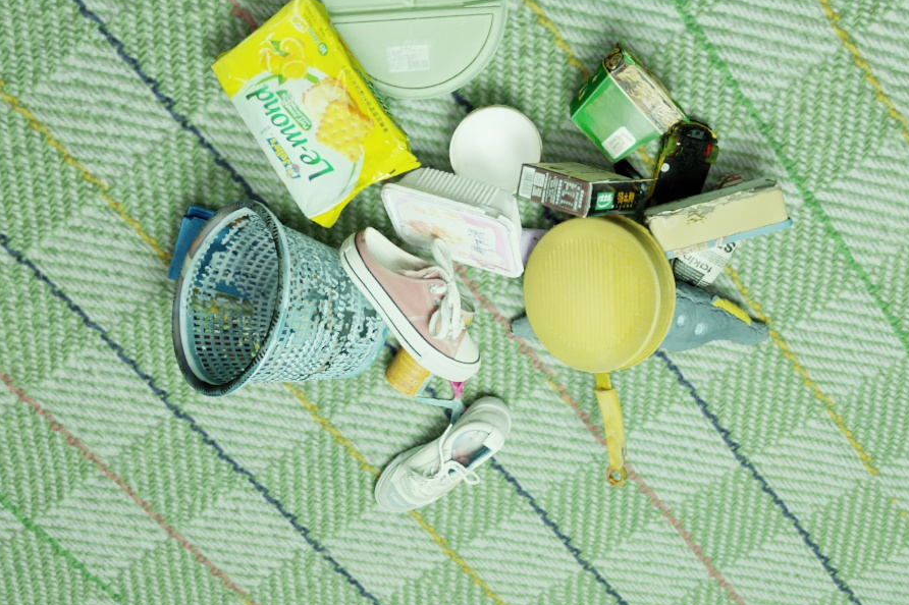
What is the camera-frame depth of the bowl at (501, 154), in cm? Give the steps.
Edge pixels: (453, 132), (540, 160)
True size parallel to the image plane ≈ 11.3 cm
Apparent size = √((540 - 453)² + (160 - 132)²) = 91 px
Focal length ≈ 940 px
Depth = focal length × true size / apparent size = 940 × 11.3 / 91 = 116.7 cm
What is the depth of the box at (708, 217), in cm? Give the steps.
Edge pixels: (653, 234), (783, 200)
True size parallel to the image plane ≈ 16.6 cm
Apparent size = √((783 - 653)² + (234 - 200)²) = 134 px
Depth = focal length × true size / apparent size = 940 × 16.6 / 134 = 116.4 cm
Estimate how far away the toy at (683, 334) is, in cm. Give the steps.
Edge pixels: (510, 326), (767, 326)
True size parallel to the image plane ≈ 33.8 cm
Apparent size = 767 - 510 = 257 px
Depth = focal length × true size / apparent size = 940 × 33.8 / 257 = 123.6 cm
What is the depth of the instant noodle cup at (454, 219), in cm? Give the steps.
Edge pixels: (380, 195), (521, 238)
True size parallel to the image plane ≈ 18.1 cm
Apparent size = √((521 - 380)² + (238 - 195)²) = 147 px
Depth = focal length × true size / apparent size = 940 × 18.1 / 147 = 115.7 cm
